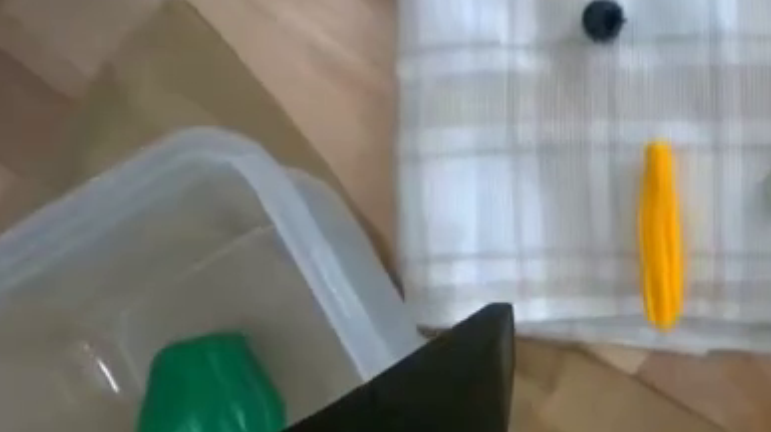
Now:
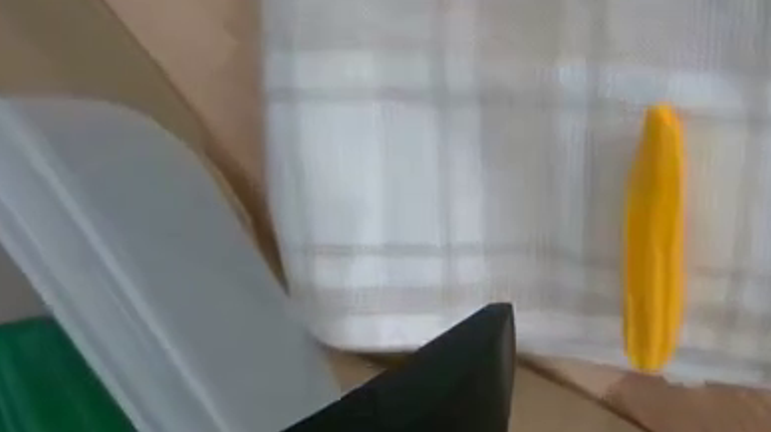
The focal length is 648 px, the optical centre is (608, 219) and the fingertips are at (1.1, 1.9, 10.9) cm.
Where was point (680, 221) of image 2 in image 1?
[675, 221]
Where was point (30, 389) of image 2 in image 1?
[231, 380]
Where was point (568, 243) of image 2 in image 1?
[602, 243]
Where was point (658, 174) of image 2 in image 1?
[658, 190]
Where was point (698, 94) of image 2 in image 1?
[678, 135]
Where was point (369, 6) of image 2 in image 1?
[468, 98]
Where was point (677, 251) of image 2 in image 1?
[676, 243]
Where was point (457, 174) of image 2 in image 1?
[525, 200]
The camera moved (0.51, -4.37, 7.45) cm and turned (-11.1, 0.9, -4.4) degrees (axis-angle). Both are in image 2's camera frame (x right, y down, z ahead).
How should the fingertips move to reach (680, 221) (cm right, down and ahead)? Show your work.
In image 1: (675, 221)
Lens distortion: small
Without the rotation = (675, 221) rotated by (11.1, -0.9, 4.4) degrees = (670, 99)
Disparity in y = 99 − 221 = -122 px
Pixels from centre = 99 − 219 = -120 px
Depth = (focal length × move down − pixels from centre × move ahead) / disparity = (648 × (-4.37) − (-120) × 7.45) / (-122) = (-2831.76 − (-894)) / (-122) = -1937.76 / (-122) = 15.9 cm
Right of the camera = (x − centre x) × depth / focal length = (680 − 608) × 15.9 / 648 = 1.8 cm
Down from the camera = (y − centre y) × depth / focal length = (221 − 219) × 15.9 / 648 = 0.0 cm
Offset = (right, down, depth) − fingertips = (1.8, 0.0, 15.9) − (1.1, 1.9, 10.9) = (0.7, -1.9, 5.0) cm
Would closing now pinch that exact spot? no
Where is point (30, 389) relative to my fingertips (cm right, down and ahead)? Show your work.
In image 1: (231, 380)
Lens distortion: small
Without the rotation = (231, 380) rotated by (11.1, -0.9, 4.4) degrees = (220, 223)
Disparity in x = 220 − 30 = 190 px
Pixels from centre = 220 − 608 = -388 px
Depth = (focal length × move right − pixels from centre × move ahead) / disparity = (648 × 0.51 − (-388) × 7.45) / 190 = (330.48 − (-2890.6)) / 190 = 3221.08 / 190 = 17.0 cm
Right of the camera ≈ -15.4 cm
Down from the camera ≈ 4.5 cm
Offset = (right, down, depth) − fingertips = (-15.4, 4.5, 17.0) − (1.1, 1.9, 10.9) = (-16.5, 2.6, 6.1) cm
Would closing now pinch that exact spot? no
